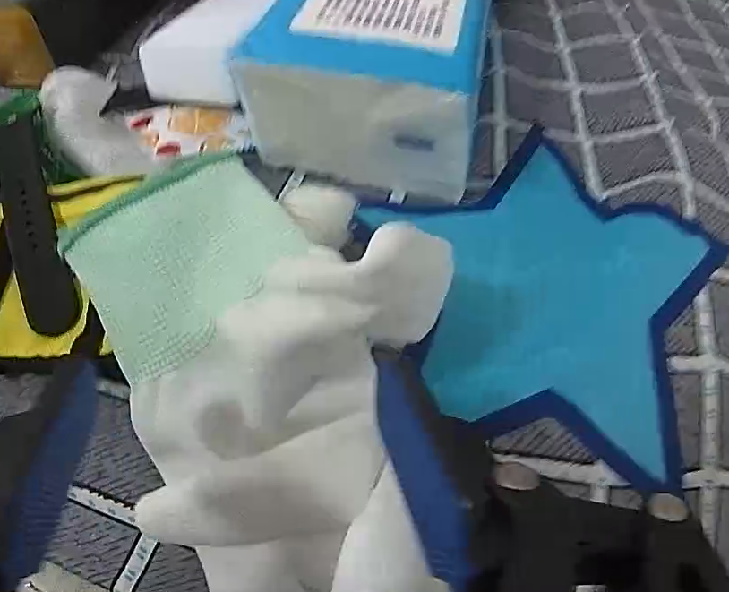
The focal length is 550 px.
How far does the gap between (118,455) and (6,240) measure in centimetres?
9.6

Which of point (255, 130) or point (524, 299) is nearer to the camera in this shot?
point (524, 299)

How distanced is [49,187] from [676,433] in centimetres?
25.4

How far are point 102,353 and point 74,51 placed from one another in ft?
0.678

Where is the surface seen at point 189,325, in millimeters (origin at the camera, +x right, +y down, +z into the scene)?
(-47, 9, 146)

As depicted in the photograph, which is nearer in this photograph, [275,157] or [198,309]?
[198,309]

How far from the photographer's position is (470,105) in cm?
17.8

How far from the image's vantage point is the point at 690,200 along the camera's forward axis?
0.201 meters

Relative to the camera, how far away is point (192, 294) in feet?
0.487

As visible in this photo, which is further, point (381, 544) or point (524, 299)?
point (524, 299)

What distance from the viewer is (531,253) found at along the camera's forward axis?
0.198 meters

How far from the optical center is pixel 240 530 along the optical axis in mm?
125

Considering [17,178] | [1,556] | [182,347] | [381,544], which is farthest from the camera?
[17,178]

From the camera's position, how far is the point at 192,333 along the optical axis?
14.5 centimetres

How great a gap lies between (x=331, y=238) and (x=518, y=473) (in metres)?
0.105

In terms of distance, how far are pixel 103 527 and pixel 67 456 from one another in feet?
0.246

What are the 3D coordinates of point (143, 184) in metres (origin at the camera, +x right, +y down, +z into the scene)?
(-0.068, -0.034, 0.158)

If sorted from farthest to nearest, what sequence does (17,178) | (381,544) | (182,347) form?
(17,178) → (182,347) → (381,544)

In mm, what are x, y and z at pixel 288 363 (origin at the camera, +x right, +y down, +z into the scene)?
(-18, 16, 134)

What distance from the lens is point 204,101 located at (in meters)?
0.235

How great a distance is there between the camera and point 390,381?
11.0cm

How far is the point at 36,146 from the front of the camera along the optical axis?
8.23 inches

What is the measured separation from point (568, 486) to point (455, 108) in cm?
12.5
